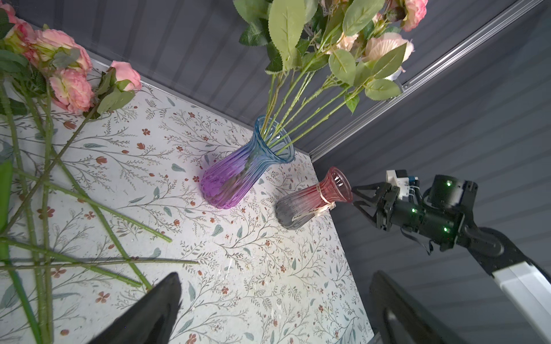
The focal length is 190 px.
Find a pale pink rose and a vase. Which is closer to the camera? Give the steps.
Pale pink rose: at (50, 39), depth ~ 32.3 cm
Vase: at (303, 204), depth ~ 54.1 cm
Depths: 32.3 < 54.1
Closer: pale pink rose
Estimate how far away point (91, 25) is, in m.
0.412
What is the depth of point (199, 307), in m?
0.343
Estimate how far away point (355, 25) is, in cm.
26.7
